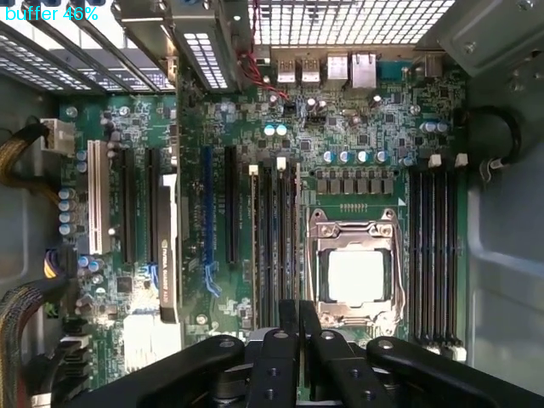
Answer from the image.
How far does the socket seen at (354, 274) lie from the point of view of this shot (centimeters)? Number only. 25.9
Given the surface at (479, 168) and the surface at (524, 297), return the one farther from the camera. surface at (479, 168)
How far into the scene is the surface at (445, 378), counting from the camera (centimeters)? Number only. 8.4
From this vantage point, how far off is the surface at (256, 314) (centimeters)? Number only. 25.9
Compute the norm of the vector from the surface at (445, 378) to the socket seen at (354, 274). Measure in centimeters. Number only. 17.7
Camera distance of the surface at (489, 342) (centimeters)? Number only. 24.1
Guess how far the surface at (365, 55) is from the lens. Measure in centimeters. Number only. 23.2
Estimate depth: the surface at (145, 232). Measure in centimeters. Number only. 25.8
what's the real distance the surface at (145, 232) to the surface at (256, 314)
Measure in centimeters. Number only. 10.7
